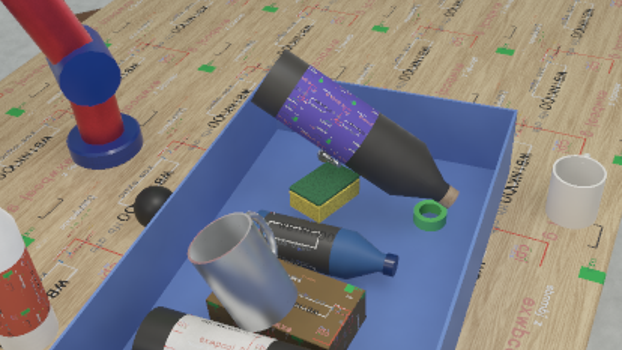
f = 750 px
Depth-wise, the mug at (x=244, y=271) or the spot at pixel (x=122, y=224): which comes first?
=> mug at (x=244, y=271)
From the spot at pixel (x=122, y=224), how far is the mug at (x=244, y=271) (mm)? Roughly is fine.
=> 393
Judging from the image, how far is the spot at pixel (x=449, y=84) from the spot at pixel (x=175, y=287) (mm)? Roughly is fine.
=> 648
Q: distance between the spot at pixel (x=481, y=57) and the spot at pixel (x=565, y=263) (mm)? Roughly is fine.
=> 542
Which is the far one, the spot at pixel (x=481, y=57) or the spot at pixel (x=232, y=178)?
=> spot at pixel (x=481, y=57)
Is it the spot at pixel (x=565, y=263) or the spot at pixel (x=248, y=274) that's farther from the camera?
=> spot at pixel (x=565, y=263)
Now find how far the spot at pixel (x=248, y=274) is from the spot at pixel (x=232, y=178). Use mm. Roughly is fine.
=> 363
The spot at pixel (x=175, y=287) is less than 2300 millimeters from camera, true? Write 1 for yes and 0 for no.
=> 1
